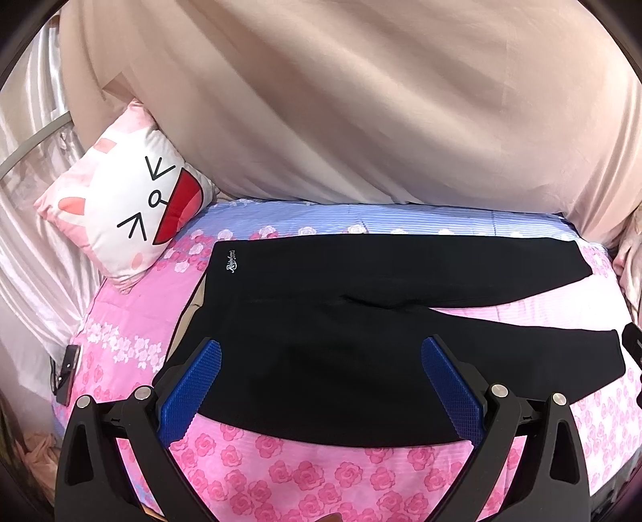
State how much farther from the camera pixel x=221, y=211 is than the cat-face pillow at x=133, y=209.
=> 19.7 cm.
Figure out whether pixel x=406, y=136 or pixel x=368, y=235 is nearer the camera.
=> Pixel x=406, y=136.
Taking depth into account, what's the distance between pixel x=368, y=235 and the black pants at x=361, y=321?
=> 18.6 cm.
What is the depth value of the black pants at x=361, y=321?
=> 34.1 cm.
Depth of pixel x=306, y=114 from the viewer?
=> 34.4 cm.
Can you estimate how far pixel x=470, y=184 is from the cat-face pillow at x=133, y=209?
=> 65.7 cm.
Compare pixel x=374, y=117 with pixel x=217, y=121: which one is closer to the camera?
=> Pixel x=374, y=117.
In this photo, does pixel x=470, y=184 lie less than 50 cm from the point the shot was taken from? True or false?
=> True.
